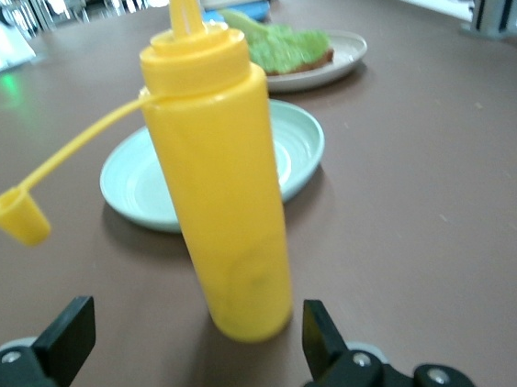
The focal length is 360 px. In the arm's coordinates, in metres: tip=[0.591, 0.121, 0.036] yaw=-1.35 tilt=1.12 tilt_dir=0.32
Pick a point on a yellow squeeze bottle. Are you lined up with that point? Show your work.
Yellow squeeze bottle: pixel (217, 180)
Going straight down, the gripper lands at: (220, 354)
Error right in the image ≈ 0.022 m
Error up in the image ≈ 0.000 m
Image right, in the arm's axes = (cos(yaw), sin(yaw)) = (cos(-1.35), sin(-1.35)) = (0.219, -0.976)
Image up, in the arm's axes = (-sin(yaw), cos(yaw)) = (0.976, 0.219)
Move = error right × image right + error up × image up = 0.022 × (0.219, -0.976) + 0.000 × (0.976, 0.219) = (0.005, -0.021) m
Target = tip + move = (0.591, 0.121) + (0.005, -0.021) = (0.596, 0.100) m
Distance to move = √(0.005² + (-0.021)²) = 0.022 m
Lined up (within 0.02 m)? 0.022 ≥ 0.02, so no
